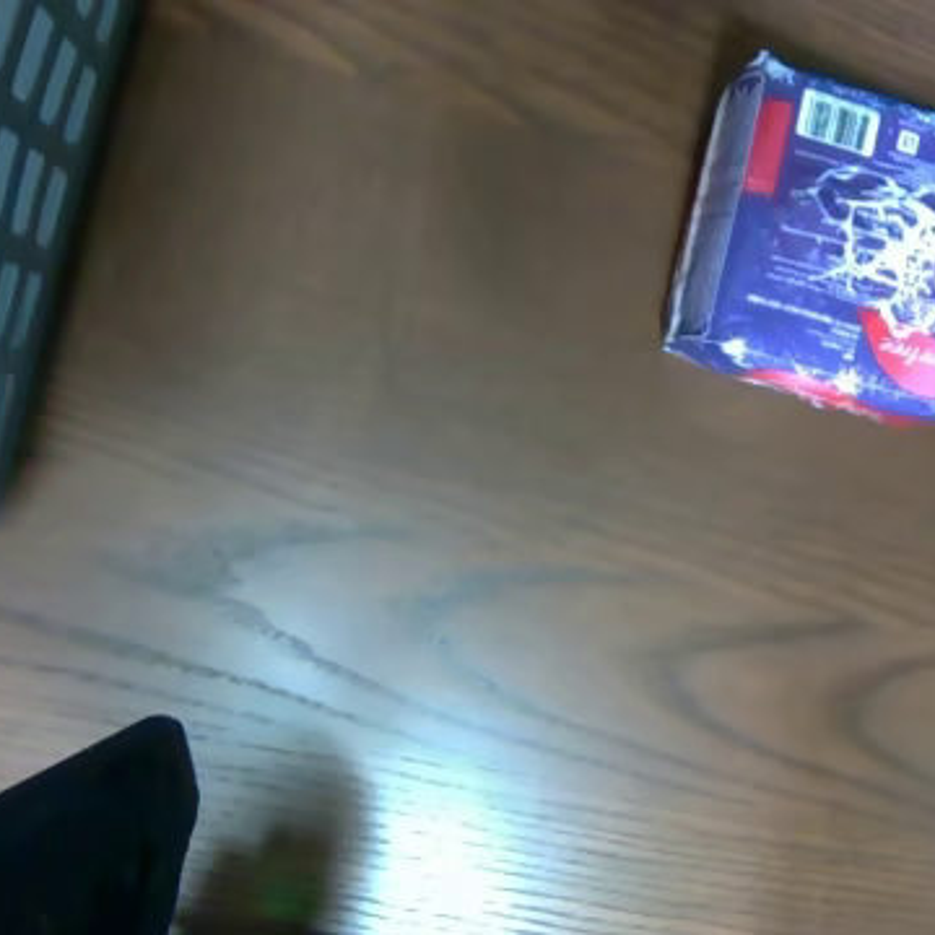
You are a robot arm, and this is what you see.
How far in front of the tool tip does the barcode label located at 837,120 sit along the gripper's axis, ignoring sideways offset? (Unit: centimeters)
28.3 centimeters

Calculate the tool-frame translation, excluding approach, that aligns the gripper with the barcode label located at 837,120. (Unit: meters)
right 0.095 meters, up 0.050 meters

